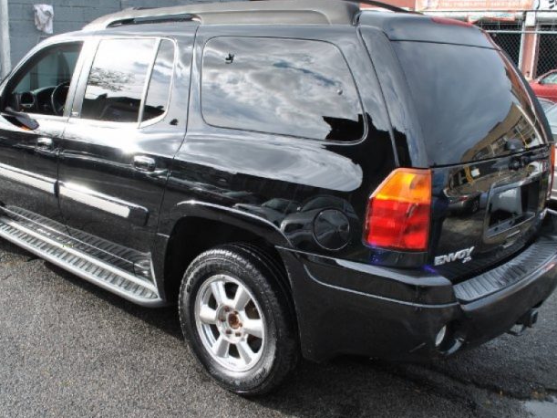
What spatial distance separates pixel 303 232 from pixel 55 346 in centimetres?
176

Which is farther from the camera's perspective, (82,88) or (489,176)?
(82,88)

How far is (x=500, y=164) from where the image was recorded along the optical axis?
9.57 feet

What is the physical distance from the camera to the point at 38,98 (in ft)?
14.8

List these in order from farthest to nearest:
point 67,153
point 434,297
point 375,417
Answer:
point 67,153 → point 375,417 → point 434,297

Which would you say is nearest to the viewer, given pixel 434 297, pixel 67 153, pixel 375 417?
pixel 434 297

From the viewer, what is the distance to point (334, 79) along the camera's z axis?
2.74m

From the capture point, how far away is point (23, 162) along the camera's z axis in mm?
4223

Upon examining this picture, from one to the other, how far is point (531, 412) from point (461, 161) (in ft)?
4.57

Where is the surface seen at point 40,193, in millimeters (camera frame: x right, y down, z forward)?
(-1647, -104, 4134)

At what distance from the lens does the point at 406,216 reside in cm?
252

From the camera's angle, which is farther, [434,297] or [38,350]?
[38,350]

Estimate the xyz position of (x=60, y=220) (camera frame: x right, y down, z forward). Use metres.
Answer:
(-1.47, 0.08, 4.05)

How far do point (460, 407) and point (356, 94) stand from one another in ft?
5.50

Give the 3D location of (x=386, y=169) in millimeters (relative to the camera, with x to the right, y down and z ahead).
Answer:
(443, -164, 2542)

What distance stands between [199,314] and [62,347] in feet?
3.05

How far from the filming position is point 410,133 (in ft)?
8.31

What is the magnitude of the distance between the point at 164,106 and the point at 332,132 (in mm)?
1105

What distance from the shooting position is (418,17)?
293cm

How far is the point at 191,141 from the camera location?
315 centimetres

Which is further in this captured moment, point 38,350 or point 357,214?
point 38,350

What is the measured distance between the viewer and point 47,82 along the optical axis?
4690mm

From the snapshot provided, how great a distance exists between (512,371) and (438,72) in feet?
5.92
